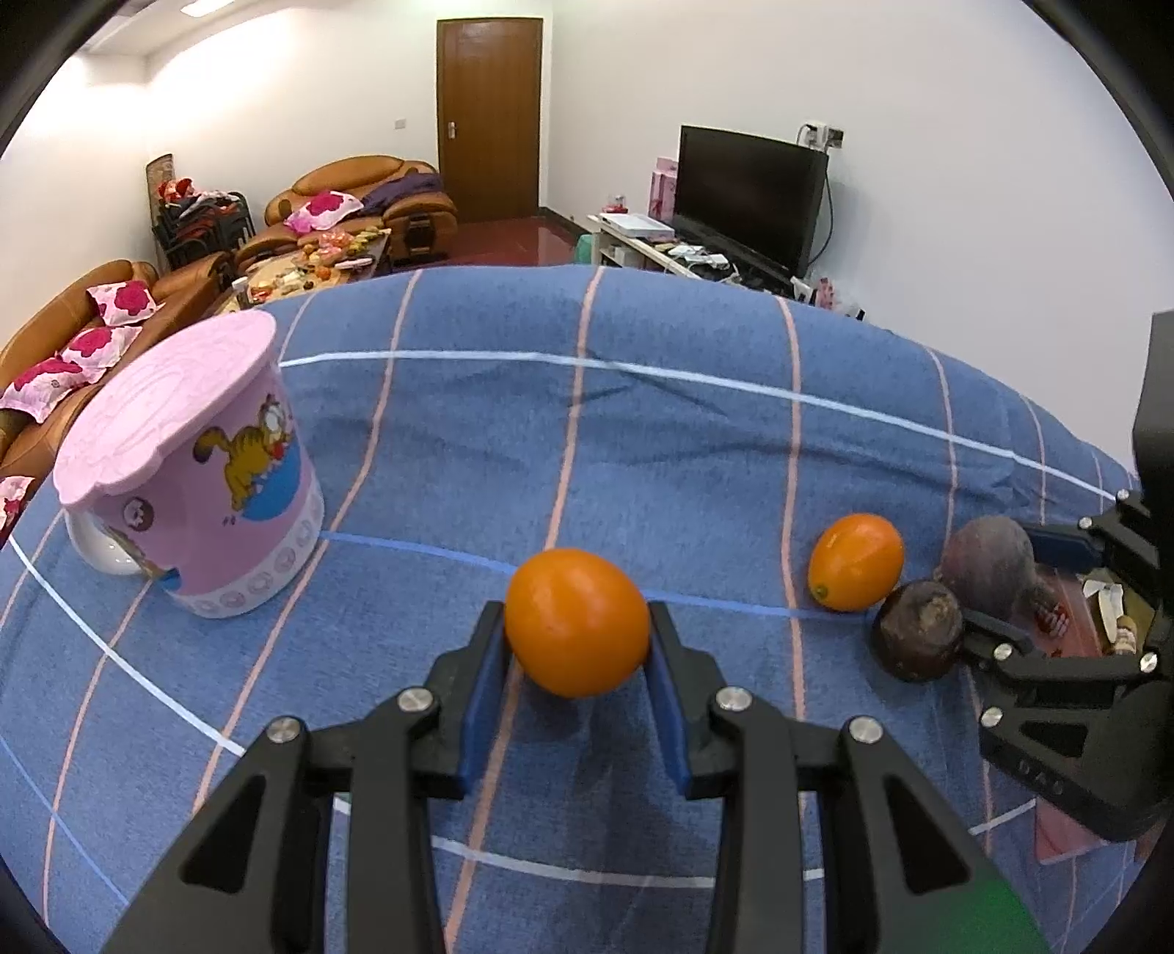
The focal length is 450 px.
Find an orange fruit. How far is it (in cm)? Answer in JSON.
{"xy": [577, 617], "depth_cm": 9.5}
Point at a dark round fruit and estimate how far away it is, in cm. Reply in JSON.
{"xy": [915, 634], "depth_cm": 11.6}
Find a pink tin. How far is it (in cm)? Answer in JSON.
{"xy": [193, 412], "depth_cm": 8.6}
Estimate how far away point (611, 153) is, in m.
2.220
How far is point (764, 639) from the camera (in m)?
0.137
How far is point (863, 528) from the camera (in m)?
0.136
